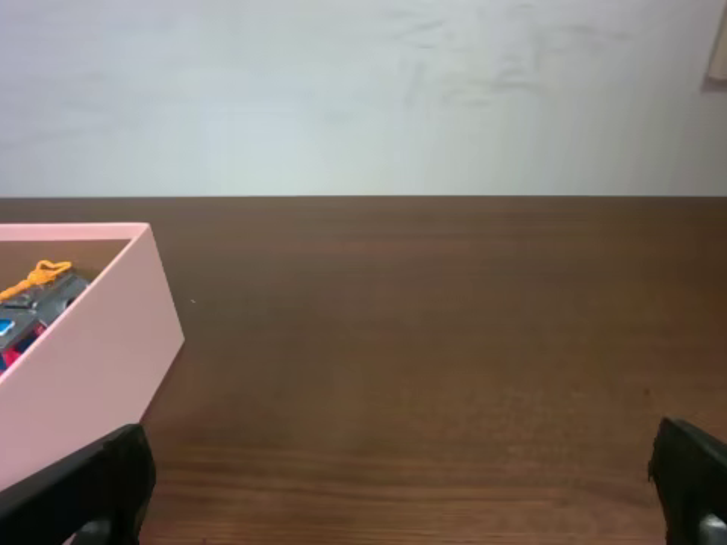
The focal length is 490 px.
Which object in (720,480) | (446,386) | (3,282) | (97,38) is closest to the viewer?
(720,480)

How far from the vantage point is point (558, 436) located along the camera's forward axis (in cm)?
29.5

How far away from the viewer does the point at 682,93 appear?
51.9 cm

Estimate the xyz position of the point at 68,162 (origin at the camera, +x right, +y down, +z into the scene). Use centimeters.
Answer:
(-36.9, -13.8, 63.3)

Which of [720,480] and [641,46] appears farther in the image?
[641,46]

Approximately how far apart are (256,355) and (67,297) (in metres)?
0.134

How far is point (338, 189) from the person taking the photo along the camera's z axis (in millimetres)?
623

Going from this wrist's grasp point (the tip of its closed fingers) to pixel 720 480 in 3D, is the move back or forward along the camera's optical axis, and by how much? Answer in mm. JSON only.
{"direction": "back", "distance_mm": 27}

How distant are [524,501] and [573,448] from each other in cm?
5.0

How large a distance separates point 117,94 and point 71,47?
0.204 ft

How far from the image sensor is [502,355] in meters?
0.360

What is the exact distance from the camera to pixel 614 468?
27.4 centimetres

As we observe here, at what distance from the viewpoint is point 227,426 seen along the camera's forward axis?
1.044 feet

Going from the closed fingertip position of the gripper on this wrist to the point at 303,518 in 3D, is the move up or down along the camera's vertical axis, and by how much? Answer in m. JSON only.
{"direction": "down", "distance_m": 0.096}

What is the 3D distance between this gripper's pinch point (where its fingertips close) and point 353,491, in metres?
0.199

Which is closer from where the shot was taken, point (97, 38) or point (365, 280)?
point (365, 280)

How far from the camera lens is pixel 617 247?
0.484m

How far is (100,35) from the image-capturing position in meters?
0.547

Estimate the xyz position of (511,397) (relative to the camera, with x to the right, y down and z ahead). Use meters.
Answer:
(0.099, 0.083, 0.323)

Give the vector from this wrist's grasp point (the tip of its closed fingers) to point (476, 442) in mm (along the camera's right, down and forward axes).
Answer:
(64, 69, 200)

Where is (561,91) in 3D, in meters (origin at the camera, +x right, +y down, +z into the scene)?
(0.220, -0.201, 0.532)

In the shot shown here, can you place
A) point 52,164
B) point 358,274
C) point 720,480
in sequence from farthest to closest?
point 52,164
point 358,274
point 720,480

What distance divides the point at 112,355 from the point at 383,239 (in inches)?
11.65

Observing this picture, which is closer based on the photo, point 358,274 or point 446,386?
point 446,386

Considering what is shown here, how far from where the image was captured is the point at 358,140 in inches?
23.04

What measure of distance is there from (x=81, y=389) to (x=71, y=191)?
490 mm

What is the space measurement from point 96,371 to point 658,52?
585 millimetres
